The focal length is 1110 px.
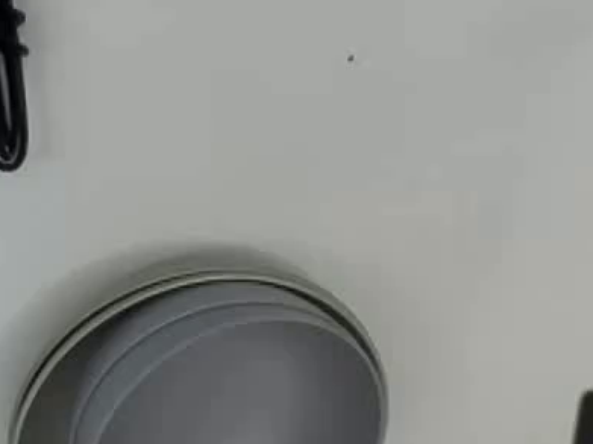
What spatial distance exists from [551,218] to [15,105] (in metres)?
0.326

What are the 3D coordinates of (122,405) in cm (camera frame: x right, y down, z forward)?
(-9.2, 9.8, 58.6)

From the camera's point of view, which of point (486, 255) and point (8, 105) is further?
point (486, 255)

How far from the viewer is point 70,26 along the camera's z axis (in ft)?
1.816

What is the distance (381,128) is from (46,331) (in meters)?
0.217

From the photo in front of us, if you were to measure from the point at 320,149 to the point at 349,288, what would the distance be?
0.308 ft

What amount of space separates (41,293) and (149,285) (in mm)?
61

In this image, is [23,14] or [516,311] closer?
[23,14]

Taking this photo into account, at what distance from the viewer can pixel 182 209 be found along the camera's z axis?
616 mm

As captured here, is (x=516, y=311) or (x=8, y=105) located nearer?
(x=8, y=105)

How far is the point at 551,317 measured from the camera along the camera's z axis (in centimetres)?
72.8

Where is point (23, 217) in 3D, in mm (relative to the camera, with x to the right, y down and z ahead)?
(-146, -3, 588)

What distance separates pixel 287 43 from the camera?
0.595 metres

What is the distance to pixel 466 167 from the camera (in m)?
0.661

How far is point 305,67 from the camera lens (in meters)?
0.604

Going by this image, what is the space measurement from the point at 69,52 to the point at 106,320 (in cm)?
14.8

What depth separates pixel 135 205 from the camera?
0.606 metres

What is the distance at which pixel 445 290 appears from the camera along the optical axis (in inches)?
27.32

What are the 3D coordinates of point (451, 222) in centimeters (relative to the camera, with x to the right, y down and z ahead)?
(8.6, 0.1, 67.3)

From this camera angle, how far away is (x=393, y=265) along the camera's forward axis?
0.675 metres

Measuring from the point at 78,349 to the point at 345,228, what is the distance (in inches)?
6.58
